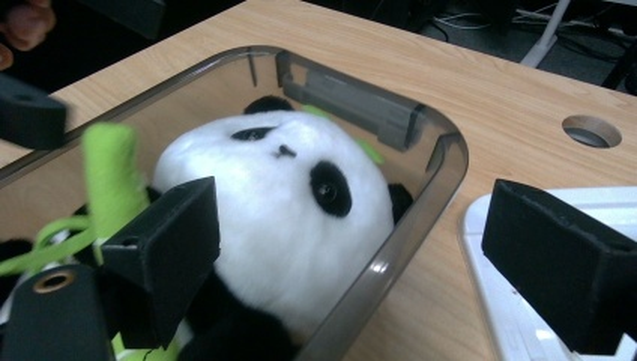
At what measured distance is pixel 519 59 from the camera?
1526mm

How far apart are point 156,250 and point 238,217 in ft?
0.235

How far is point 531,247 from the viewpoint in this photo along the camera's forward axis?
7.6 cm

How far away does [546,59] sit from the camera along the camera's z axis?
1.510 m

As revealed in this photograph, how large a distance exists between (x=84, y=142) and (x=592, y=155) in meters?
0.385

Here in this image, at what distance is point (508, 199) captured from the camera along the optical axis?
8.2 centimetres

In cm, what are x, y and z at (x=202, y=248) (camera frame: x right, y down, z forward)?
(-2.9, 1.7, 8.1)

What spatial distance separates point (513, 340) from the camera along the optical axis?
197mm

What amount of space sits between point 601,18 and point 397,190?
2.124 meters

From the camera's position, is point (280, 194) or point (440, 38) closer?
point (280, 194)

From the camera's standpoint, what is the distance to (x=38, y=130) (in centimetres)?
10.5

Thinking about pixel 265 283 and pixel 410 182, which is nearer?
pixel 265 283

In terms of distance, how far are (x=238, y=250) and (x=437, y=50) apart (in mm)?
412

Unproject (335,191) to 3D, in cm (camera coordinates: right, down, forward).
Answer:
(0.8, 0.5, 15.2)

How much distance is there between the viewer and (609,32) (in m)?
1.577

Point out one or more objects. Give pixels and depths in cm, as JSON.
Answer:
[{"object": "panda", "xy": [277, 203], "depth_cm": 13.8}]

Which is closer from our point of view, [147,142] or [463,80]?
[147,142]

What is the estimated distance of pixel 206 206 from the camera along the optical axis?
0.275ft
